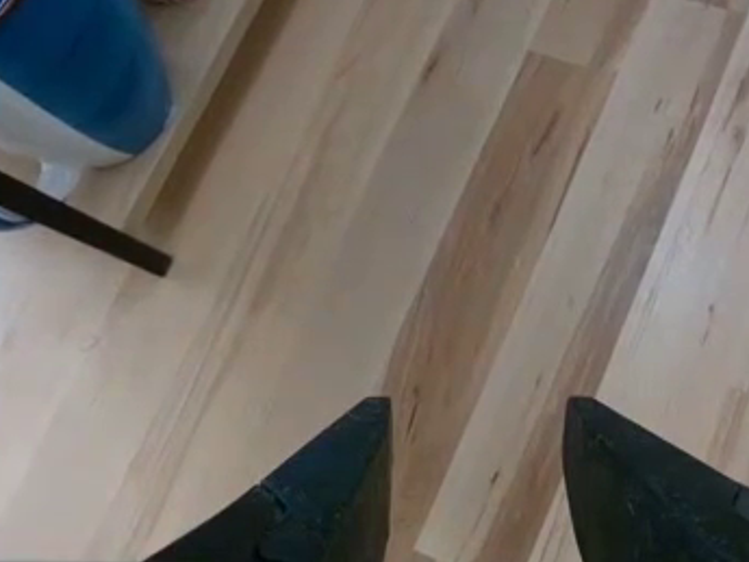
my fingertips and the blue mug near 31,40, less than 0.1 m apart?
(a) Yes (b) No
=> b
